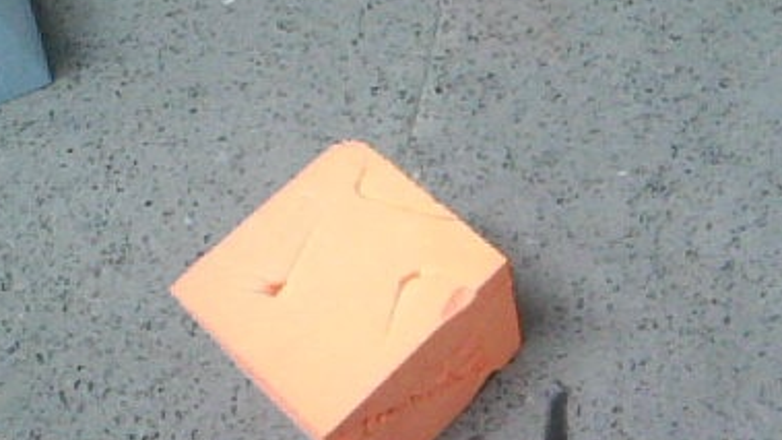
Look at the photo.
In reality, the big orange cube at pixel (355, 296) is 3in wide.
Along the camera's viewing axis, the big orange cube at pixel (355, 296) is 10in out.
